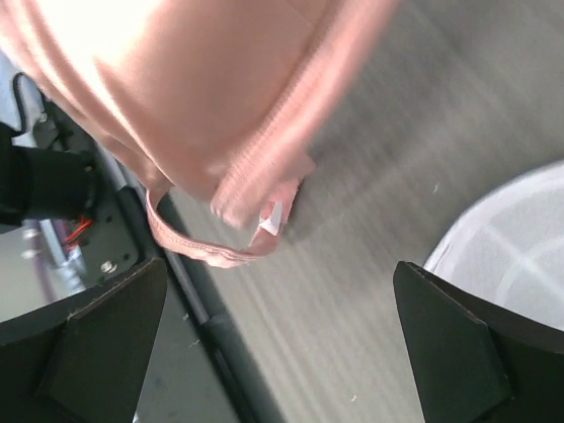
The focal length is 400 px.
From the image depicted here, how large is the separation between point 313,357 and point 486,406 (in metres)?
0.197

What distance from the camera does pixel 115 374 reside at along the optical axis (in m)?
0.106

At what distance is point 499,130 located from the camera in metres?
0.215

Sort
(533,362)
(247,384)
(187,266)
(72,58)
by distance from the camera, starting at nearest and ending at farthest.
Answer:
1. (533,362)
2. (72,58)
3. (247,384)
4. (187,266)

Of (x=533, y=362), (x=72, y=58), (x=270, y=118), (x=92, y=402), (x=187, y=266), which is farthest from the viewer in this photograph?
(x=187, y=266)

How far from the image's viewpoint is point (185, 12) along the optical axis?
11.5 cm

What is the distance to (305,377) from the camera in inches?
10.62

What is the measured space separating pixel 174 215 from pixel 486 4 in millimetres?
260

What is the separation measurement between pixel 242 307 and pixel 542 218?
201 mm

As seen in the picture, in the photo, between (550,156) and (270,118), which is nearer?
(270,118)

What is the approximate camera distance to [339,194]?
0.260 meters

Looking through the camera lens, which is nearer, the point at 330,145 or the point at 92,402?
the point at 92,402

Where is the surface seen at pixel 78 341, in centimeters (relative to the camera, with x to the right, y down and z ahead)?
(-4.6, 2.9, 8.8)

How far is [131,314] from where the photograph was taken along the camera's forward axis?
0.384 feet

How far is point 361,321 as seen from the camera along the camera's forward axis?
25.1cm

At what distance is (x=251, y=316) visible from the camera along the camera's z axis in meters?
0.292

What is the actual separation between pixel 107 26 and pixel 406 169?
179mm

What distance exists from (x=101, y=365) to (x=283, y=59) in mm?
105

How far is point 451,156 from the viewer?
22.7cm

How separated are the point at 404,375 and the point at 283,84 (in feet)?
0.627

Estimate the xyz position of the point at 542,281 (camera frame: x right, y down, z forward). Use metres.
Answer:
(0.134, 0.036, 0.200)

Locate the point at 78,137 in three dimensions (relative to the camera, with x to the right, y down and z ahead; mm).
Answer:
(-193, -71, 378)

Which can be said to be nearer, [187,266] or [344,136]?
[344,136]
